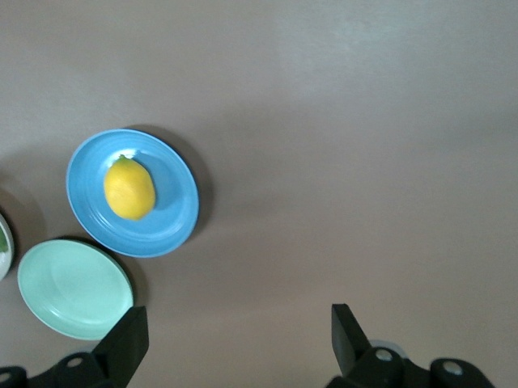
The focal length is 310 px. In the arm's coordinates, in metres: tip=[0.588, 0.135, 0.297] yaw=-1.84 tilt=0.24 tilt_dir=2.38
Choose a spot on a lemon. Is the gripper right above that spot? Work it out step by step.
Lemon: at (130, 188)
Going straight down, the gripper lands at: (275, 169)
Offset right in the image ≈ -0.187 m
Offset up in the image ≈ -0.014 m
Image right, in the arm's axes = (cos(yaw), sin(yaw)) = (cos(-1.84), sin(-1.84)) = (-0.266, -0.964)
Image up, in the arm's axes = (-sin(yaw), cos(yaw)) = (0.964, -0.266)
Move = offset right × image right + offset up × image up = -0.187 × (-0.266, -0.964) + (-0.014) × (0.964, -0.266) = (0.036, 0.184) m
Goal = tip + move = (0.588, 0.135) + (0.036, 0.184) = (0.624, 0.319) m
Distance to move = √(0.036² + 0.184²) = 0.187 m
Lined up (within 0.02 m)? 0.187 ≥ 0.02, so no
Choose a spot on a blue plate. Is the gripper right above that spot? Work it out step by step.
Blue plate: at (174, 219)
Going straight down, the gripper lands at: (275, 169)
Offset right in the image ≈ -0.153 m
Offset up in the image ≈ -0.078 m
Image right, in the arm's axes = (cos(yaw), sin(yaw)) = (cos(-1.84), sin(-1.84)) = (-0.266, -0.964)
Image up, in the arm's axes = (-sin(yaw), cos(yaw)) = (0.964, -0.266)
Move = offset right × image right + offset up × image up = -0.153 × (-0.266, -0.964) + (-0.078) × (0.964, -0.266) = (-0.034, 0.168) m
Goal = tip + move = (0.588, 0.135) + (-0.034, 0.168) = (0.554, 0.303) m
Distance to move = √((-0.034)² + 0.168²) = 0.171 m
Lined up (within 0.02 m)? 0.171 ≥ 0.02, so no
